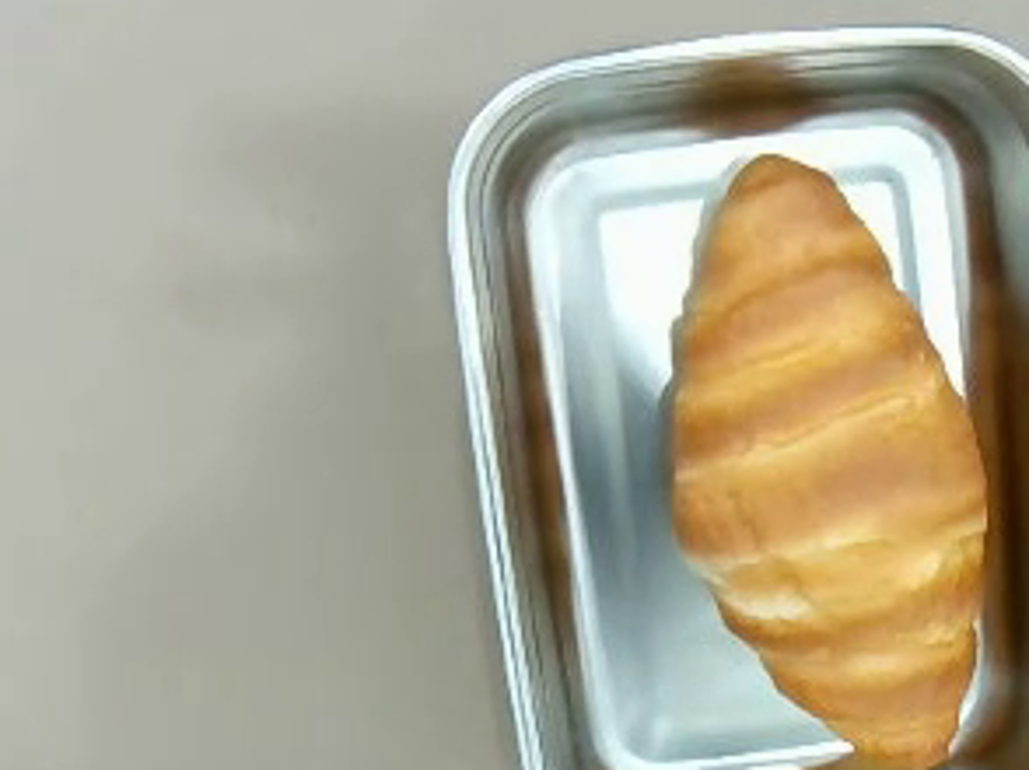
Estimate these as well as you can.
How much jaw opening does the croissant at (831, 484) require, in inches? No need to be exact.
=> roughly 3 in
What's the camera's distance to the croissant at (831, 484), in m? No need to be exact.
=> 0.26 m.
